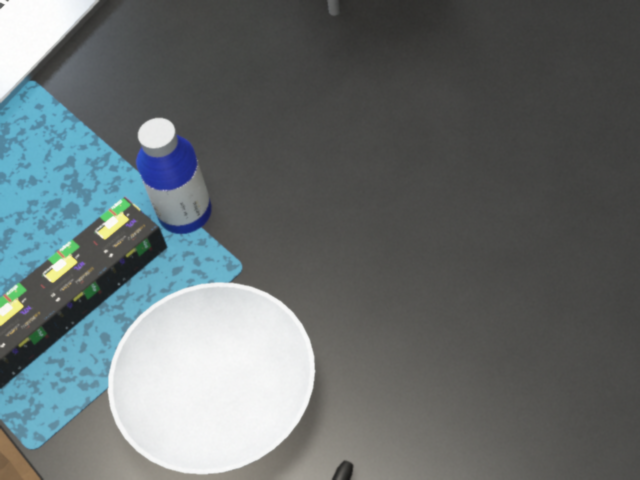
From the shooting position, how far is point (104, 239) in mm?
953

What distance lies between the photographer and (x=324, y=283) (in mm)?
954

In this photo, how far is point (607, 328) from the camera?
907 mm

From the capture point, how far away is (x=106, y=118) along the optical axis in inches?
42.20

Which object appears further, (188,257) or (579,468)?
(188,257)

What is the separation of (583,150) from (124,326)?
43.6 cm

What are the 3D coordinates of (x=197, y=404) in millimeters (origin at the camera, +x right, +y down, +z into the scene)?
(-99, 133, 901)

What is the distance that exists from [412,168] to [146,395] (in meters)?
0.32

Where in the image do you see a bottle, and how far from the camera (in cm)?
(172,178), 92.2 cm

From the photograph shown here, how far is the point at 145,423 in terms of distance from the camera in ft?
2.88

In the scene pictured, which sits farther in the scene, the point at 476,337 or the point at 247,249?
the point at 247,249

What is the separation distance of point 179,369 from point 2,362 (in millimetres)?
144

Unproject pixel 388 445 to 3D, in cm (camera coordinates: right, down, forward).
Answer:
(5.4, 16.1, 87.2)

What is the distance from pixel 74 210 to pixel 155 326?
173mm

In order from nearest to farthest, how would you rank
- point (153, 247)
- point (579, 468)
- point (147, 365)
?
1. point (579, 468)
2. point (147, 365)
3. point (153, 247)

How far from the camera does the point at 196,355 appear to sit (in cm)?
92.3

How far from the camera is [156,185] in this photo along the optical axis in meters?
0.93

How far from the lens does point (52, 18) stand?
1130mm
